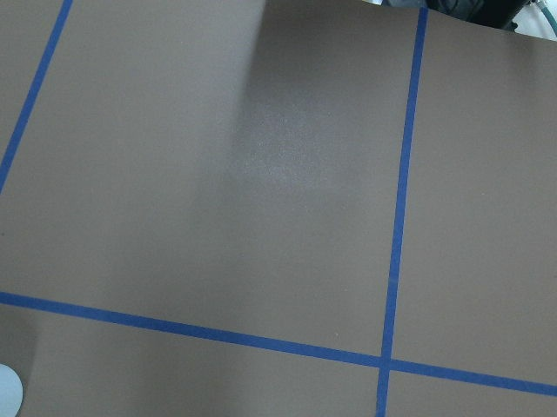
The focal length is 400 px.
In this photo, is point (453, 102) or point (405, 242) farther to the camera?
point (453, 102)

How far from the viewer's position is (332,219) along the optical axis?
415 mm

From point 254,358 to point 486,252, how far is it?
10.31 inches

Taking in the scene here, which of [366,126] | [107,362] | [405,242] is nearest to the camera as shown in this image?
[107,362]

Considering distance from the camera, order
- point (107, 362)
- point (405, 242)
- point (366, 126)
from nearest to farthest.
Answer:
point (107, 362) < point (405, 242) < point (366, 126)

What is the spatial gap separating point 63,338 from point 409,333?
1.070ft

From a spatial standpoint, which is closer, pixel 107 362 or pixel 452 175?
pixel 107 362

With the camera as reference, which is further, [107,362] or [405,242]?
[405,242]

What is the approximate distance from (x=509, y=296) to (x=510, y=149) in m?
0.16

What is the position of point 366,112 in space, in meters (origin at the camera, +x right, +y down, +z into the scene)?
(0.098, -0.106, 0.448)

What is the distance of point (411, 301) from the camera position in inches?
15.79

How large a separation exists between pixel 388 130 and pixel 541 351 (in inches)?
10.76

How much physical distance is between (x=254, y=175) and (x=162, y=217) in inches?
4.05

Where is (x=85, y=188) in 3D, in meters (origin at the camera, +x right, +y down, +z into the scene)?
(-0.194, -0.019, 0.403)

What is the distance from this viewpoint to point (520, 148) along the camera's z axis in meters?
0.45

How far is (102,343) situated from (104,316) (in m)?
0.02

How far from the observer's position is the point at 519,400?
1.267 ft

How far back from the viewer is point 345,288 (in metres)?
0.40

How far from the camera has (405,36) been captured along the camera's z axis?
477mm

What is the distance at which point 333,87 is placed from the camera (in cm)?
45.3

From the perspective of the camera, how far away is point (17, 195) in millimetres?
396

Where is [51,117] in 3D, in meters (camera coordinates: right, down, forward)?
(-0.236, -0.093, 0.417)

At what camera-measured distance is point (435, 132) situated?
449 mm
